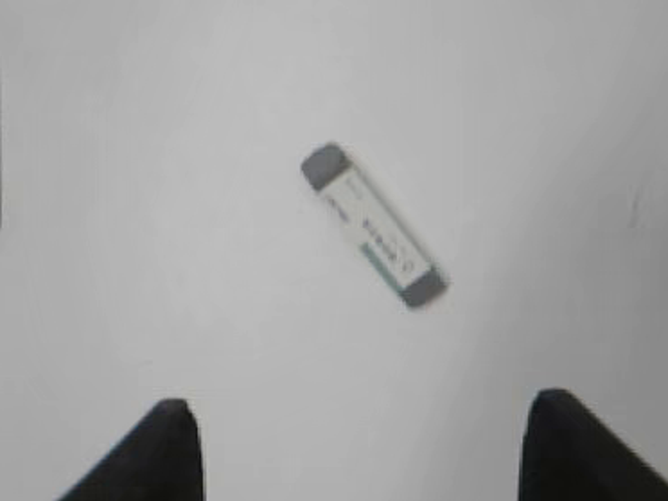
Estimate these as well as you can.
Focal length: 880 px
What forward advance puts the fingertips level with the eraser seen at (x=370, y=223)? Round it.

approx. 0.18 metres

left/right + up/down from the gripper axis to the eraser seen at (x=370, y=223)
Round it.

right 0.01 metres, down 0.03 metres

